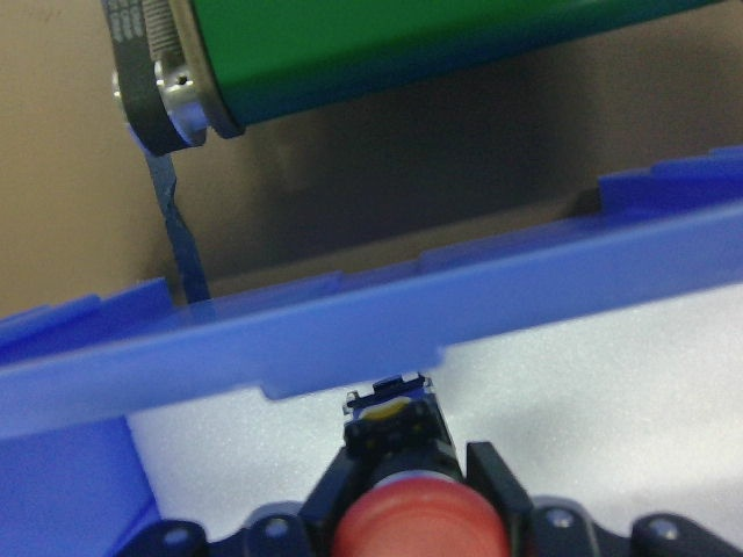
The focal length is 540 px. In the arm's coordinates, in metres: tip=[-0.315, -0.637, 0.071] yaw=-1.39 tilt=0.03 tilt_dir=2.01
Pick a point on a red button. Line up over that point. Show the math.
Red button: pixel (419, 516)
Spot straight below the gripper: (407, 394)
Gap right in the image ~ 0.000 m
Gap up in the image ~ 0.014 m, ignoring height (the point only appears below the landing spot because of the viewpoint)
Image right, in the arm's axes = (cos(yaw), sin(yaw)) = (cos(-1.39), sin(-1.39)) = (0.180, -0.984)
Image up, in the arm's axes = (-sin(yaw), cos(yaw)) = (0.984, 0.180)
Move = gap right * image right + gap up * image up = 0.000 * (0.180, -0.984) + 0.014 * (0.984, 0.180) = (0.014, 0.003) m
Goal = tip + move = (-0.315, -0.637) + (0.014, 0.003) = (-0.301, -0.634) m
Length of the move = sqrt(0.014**2 + 0.003**2) = 0.014 m
Already lined up (within 0.02 m)? 0.014 < 0.02, so yes
